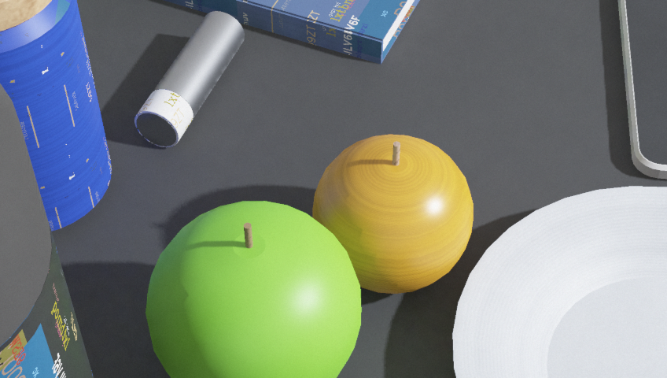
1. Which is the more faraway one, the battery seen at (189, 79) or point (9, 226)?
The battery seen at (189, 79)
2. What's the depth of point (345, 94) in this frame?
523 millimetres
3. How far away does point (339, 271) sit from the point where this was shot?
386 millimetres
